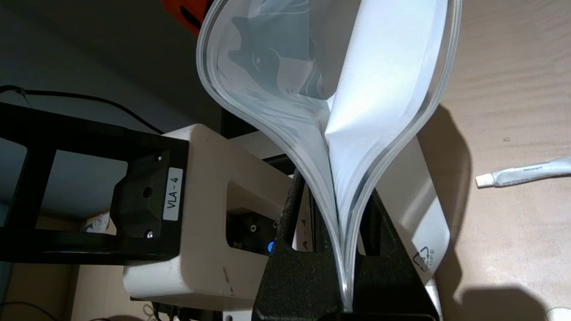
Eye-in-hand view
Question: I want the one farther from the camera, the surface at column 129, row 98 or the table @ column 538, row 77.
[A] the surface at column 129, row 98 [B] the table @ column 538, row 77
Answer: [A]

